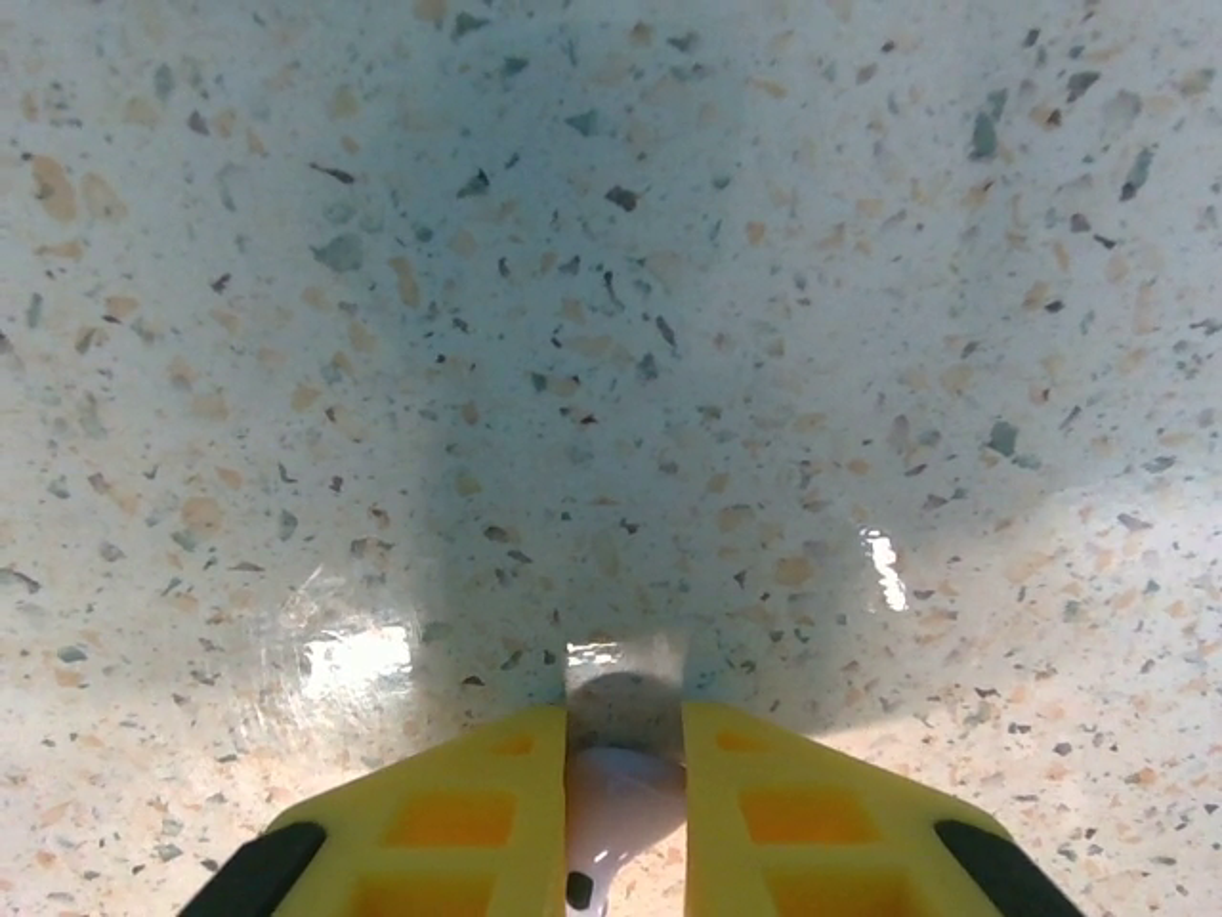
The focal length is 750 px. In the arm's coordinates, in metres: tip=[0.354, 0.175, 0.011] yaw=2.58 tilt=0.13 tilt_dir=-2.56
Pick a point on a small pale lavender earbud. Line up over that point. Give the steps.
Small pale lavender earbud: at (621, 803)
Spot straight below the gripper: (624, 743)
Gap right in the image ≈ -0.001 m
Gap up in the image ≈ -0.004 m
Image right, in the arm's axes = (cos(yaw), sin(yaw)) = (cos(2.58), sin(2.58)) = (-0.846, 0.533)
Image up, in the arm's axes = (-sin(yaw), cos(yaw)) = (-0.533, -0.846)
Move = gap right × image right + gap up × image up = -0.001 × (-0.846, 0.533) + (-0.004) × (-0.533, -0.846) = (0.003, 0.003) m
New position = tip + move = (0.354, 0.175) + (0.003, 0.003) = (0.357, 0.178) m
Length of the move = √(0.003² + 0.003²) = 0.004 m
Lined up before moving (within 0.02 m)? 0.004 < 0.02, so yes
